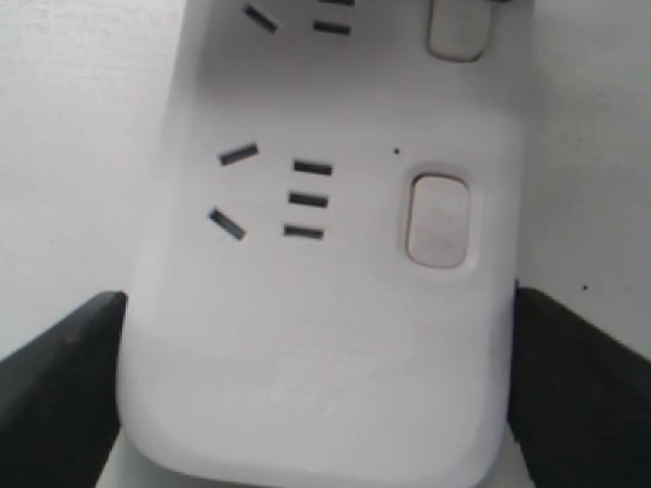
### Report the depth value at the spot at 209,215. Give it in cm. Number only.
10.6

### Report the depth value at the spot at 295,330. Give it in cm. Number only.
10.4

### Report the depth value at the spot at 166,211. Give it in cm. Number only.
10.5

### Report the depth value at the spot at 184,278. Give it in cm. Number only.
10.4

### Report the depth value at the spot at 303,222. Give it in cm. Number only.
10.7

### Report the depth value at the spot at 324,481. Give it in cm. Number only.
10.2

